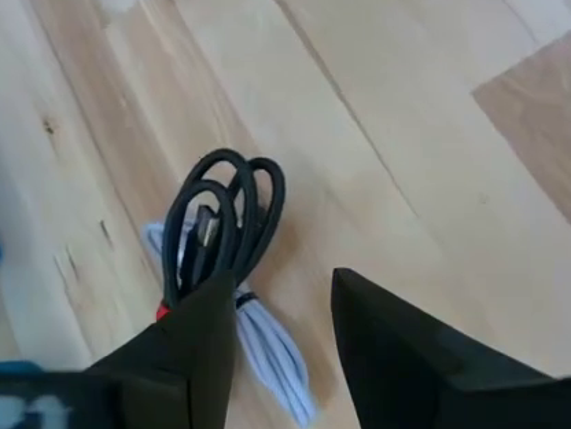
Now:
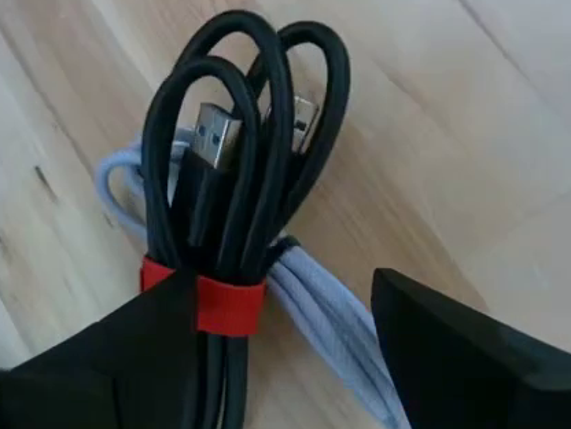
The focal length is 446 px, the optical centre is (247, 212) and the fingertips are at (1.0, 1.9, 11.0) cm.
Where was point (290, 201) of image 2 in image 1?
[250, 264]
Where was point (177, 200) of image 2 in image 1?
[185, 261]
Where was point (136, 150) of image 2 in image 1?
[162, 229]
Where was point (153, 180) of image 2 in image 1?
[168, 253]
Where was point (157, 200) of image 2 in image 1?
[169, 265]
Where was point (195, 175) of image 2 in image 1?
[190, 247]
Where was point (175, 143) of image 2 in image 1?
[183, 222]
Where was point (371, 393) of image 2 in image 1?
[280, 393]
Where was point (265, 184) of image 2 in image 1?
[238, 254]
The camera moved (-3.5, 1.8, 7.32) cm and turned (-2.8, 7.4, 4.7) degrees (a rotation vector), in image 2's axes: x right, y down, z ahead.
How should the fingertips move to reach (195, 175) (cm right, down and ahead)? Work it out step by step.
Match in image 1: (190, 247)
Lens distortion: small
Without the rotation = (190, 247) rotated by (2.8, -7.4, -4.7) degrees = (133, 233)
Shift in x = 133 - 195 = -62 px
Pixels from centre = 133 - 247 = -114 px
Depth = (focal length · move right - pixels from centre · move ahead) / shift = (446 · (-3.5) - (-114) · 7.32) / (-62) = (-1561 - (-834.48)) / (-62) = -726.52 / (-62) = 11.7 cm
Right of the camera = (x - centre x) · depth / focal length = (195 - 247) · 11.7 / 446 = -1.4 cm
Down from the camera = (y - centre y) · depth / focal length = (175 - 212) · 11.7 / 446 = -1.0 cm
From the fingertips = (right, down, depth) - fingertips = (-1.4, -1.0, 11.7) - (1.0, 1.9, 11.0) = (-2.4, -2.9, 0.7) cm
If I closed now, would that point be between the fingertips? no
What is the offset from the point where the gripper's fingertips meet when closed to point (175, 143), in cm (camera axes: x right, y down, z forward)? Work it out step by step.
Match in image 1: (183, 222)
Lens distortion: small
Without the rotation = (183, 222) rotated by (2.8, -7.4, -4.7) degrees = (123, 208)
Shift in y = 208 - 143 = 65 px
Pixels from centre = 208 - 212 = -4 px
Depth = (focal length · move down - pixels from centre · move ahead) / shift = (446 · 1.8 - (-4) · 7.32) / 65 = (802.8 - (-29.28)) / 65 = 832.08 / 65 = 12.8 cm
Right of the camera = (x - centre x) · depth / focal length = (175 - 247) · 12.8 / 446 = -2.1 cm
Down from the camera = (y - centre y) · depth / focal length = (143 - 212) · 12.8 / 446 = -2.0 cm
From the fingertips = (right, down, depth) - fingertips = (-2.1, -2.0, 12.8) - (1.0, 1.9, 11.0) = (-3.1, -3.9, 1.8) cm
If I closed now, would that point be between the fingertips? no
